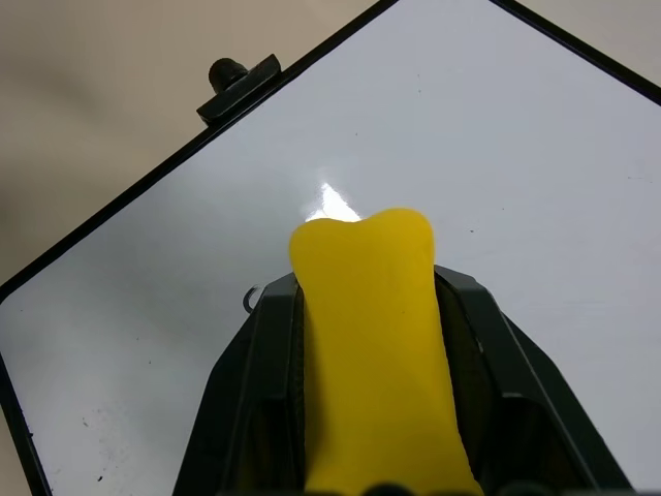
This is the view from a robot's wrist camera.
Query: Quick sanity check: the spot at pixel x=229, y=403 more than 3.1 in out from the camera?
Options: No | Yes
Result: No
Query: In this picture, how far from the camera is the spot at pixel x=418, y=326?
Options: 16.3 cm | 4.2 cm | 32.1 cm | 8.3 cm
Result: 8.3 cm
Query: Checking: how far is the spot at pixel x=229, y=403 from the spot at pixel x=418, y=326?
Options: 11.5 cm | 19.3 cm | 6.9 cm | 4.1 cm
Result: 4.1 cm
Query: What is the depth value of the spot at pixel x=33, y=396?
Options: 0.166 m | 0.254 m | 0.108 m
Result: 0.108 m
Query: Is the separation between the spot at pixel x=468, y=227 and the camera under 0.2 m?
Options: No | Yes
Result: Yes
